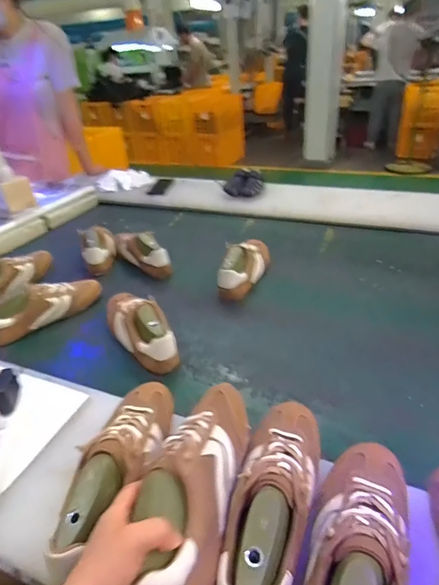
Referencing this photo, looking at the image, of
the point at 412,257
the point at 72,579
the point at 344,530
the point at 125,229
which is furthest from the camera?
the point at 125,229

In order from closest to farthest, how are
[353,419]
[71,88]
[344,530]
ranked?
[344,530] → [353,419] → [71,88]

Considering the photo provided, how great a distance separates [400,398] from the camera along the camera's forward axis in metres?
0.638

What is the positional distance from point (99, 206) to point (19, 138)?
41.3 cm

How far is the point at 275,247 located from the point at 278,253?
0.026 meters

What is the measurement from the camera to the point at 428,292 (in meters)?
0.858

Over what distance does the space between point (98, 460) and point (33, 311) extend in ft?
1.733

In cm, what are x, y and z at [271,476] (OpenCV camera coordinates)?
(5.4, 18.9, 40.2)

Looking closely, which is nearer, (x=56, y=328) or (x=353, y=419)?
(x=353, y=419)

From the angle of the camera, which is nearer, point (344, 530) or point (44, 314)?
point (344, 530)

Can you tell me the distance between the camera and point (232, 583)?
1.093ft

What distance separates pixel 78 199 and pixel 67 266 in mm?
346

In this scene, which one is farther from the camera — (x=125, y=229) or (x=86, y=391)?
(x=125, y=229)

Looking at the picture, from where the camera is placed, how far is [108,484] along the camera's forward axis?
1.364ft

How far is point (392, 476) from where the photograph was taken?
17.20 inches

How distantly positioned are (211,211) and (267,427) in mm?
1032

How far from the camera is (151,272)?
41.89 inches

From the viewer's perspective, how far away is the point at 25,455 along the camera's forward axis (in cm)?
53.7

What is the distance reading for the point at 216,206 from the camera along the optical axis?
1.414 meters

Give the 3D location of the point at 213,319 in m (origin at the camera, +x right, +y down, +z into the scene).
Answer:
(-0.015, 0.062, 0.895)

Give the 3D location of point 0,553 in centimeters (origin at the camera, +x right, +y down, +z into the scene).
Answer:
(-25.8, 30.7, 46.3)

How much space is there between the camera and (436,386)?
0.655 meters

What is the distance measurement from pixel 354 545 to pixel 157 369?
45.7 centimetres
